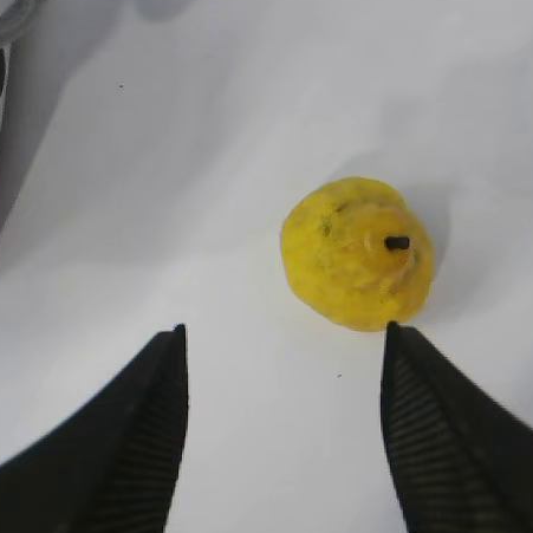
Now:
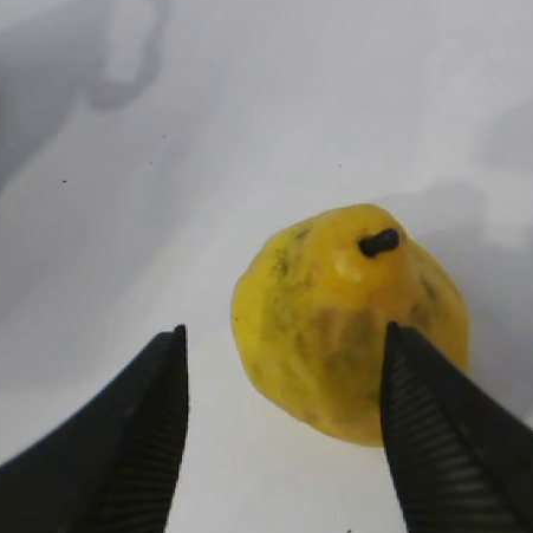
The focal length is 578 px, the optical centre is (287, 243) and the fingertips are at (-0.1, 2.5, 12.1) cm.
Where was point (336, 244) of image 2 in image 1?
[370, 239]
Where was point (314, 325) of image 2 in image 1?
[346, 273]
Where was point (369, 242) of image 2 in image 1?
[390, 241]
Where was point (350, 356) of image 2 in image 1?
[365, 291]
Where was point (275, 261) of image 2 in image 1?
[320, 223]
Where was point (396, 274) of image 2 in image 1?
[402, 261]
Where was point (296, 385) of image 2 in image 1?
[324, 298]
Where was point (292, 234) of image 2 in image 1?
[334, 205]
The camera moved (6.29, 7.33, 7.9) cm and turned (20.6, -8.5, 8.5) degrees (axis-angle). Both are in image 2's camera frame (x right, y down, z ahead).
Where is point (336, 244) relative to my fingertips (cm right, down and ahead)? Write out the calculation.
Same point in image 1: (370, 239)
Lens distortion: small
Without the rotation = (370, 239) rotated by (-20.6, 8.5, -8.5) degrees = (484, 438)
Parallax in y = 438 − 244 = 194 px
Pixels from centre = 438 − 243 = 195 px
Depth = (focal length × move down − pixels from centre × move ahead) / parallax = (578 × 7.33 − 195 × 7.9) / 194 = (4236.74 − 1540.5) / 194 = 2696.24 / 194 = 13.9 cm
Right of the camera = (x − centre x) × depth / focal length = (336 − 287) × 13.9 / 578 = 1.2 cm
Down from the camera = (y − centre y) × depth / focal length = (244 − 243) × 13.9 / 578 = 0.0 cm
From the fingertips = (right, down, depth) − fingertips = (1.2, 0.0, 13.9) − (-0.1, 2.5, 12.1) = (1.3, -2.5, 1.8) cm
If I closed now, would that point be between the fingertips? no
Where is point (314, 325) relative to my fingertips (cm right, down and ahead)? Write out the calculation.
Same point in image 1: (346, 273)
Lens distortion: small
Without the rotation = (346, 273) rotated by (-20.6, 8.5, -8.5) degrees = (466, 481)
Parallax in y = 481 − 325 = 156 px
Pixels from centre = 481 − 243 = 238 px
Depth = (focal length × move down − pixels from centre × move ahead) / parallax = (578 × 7.33 − 238 × 7.9) / 156 = (4236.74 − 1880.2) / 156 = 2356.54 / 156 = 15.1 cm
Right of the camera = (x − centre x) × depth / focal length = (314 − 287) × 15.1 / 578 = 0.7 cm
Down from the camera = (y − centre y) × depth / focal length = (325 − 243) × 15.1 / 578 = 2.1 cm
From the fingertips = (right, down, depth) − fingertips = (0.7, 2.1, 15.1) − (-0.1, 2.5, 12.1) = (0.8, -0.4, 3.0) cm
If I closed now, would that point be between the fingertips? no
